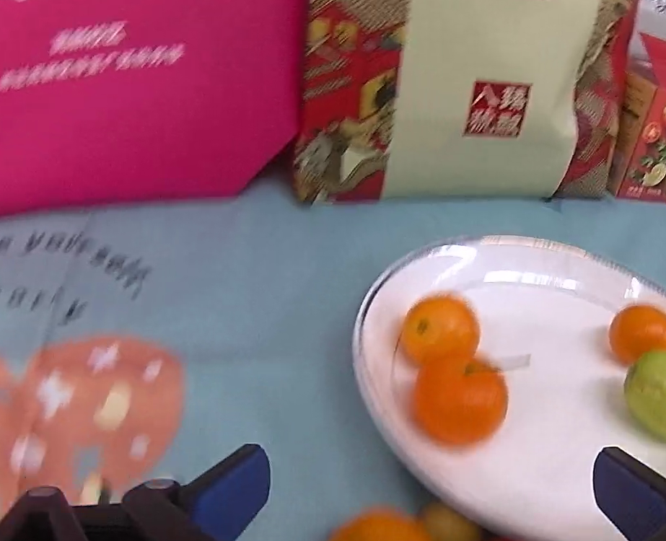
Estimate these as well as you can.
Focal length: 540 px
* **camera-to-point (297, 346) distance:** 0.258 m
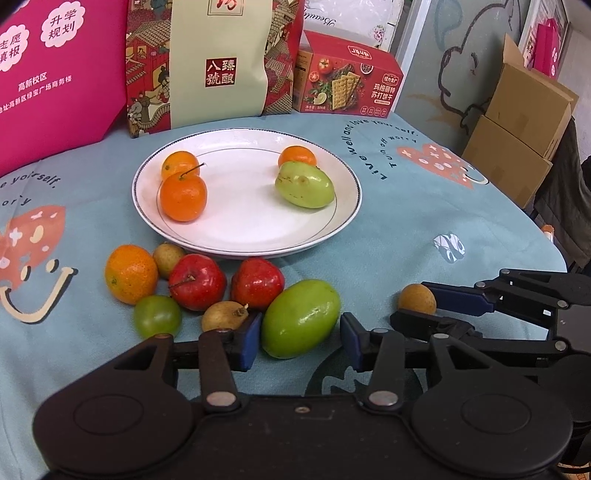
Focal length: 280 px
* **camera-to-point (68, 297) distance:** 0.134 m
